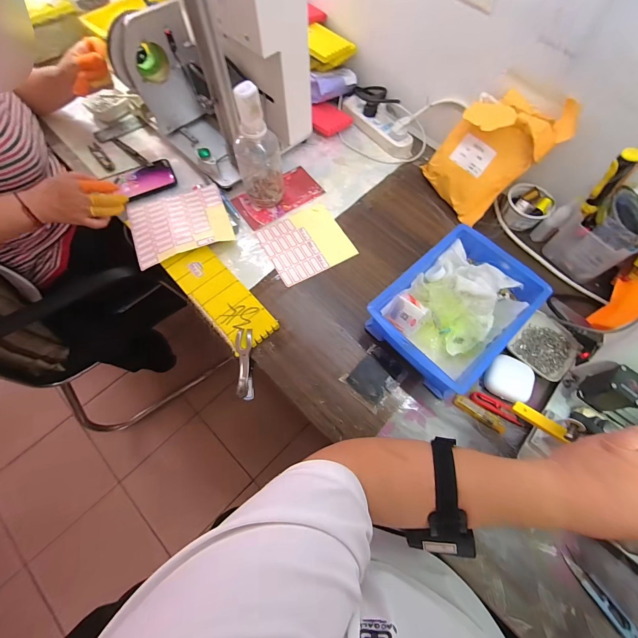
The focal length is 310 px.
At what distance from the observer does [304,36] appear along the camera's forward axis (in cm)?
52.5

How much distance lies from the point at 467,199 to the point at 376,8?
41.7 centimetres

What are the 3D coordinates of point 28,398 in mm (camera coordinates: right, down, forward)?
(-1208, 336, 1380)

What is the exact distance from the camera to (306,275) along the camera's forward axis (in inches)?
22.24

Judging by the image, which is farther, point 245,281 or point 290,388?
point 245,281

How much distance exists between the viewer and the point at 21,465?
3.799 ft

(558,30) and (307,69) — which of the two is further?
(307,69)

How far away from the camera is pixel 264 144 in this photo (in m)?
0.545

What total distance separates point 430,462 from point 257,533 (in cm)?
17.5

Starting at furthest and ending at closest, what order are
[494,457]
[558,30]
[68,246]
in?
1. [68,246]
2. [558,30]
3. [494,457]

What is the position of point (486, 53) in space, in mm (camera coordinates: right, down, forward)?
(291, -455, 528)

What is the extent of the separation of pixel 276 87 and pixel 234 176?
0.175 meters

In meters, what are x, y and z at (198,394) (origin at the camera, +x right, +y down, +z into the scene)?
(-0.418, 0.266, 1.126)

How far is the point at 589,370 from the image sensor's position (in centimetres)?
42.2

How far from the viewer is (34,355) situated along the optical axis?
721mm

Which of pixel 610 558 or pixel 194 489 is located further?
pixel 194 489

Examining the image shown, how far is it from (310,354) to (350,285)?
147 mm

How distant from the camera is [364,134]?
2.378 feet

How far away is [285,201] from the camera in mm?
632

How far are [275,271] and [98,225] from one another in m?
0.318

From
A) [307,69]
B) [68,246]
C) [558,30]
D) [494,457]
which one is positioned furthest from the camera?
[68,246]

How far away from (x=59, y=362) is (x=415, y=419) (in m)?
0.811

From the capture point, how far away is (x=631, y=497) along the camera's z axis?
0.247 meters
